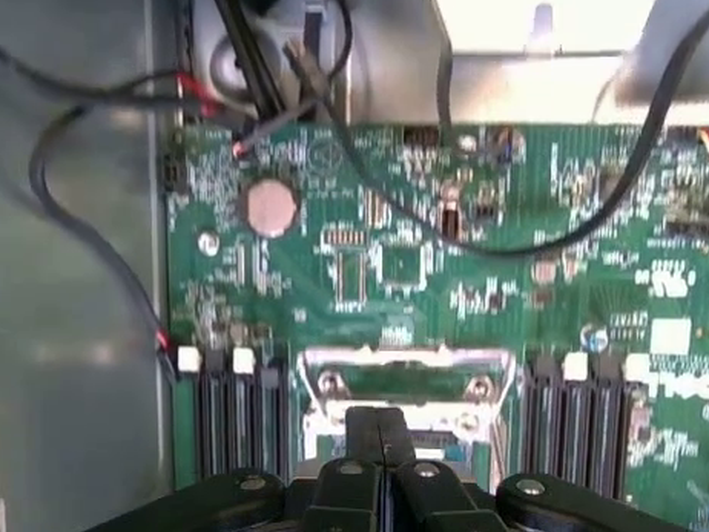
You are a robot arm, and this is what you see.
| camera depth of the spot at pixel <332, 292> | 227 mm |
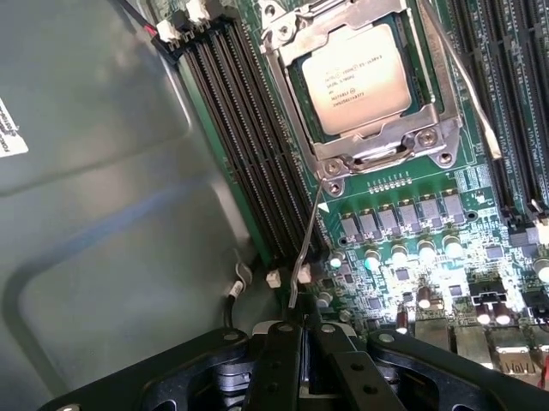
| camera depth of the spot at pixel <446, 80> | 145 mm |
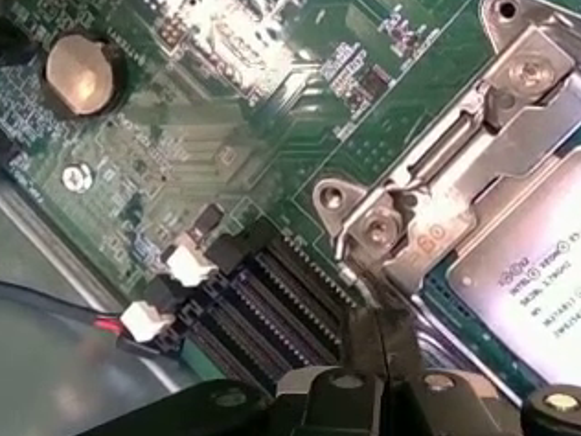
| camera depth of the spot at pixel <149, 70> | 176 mm |
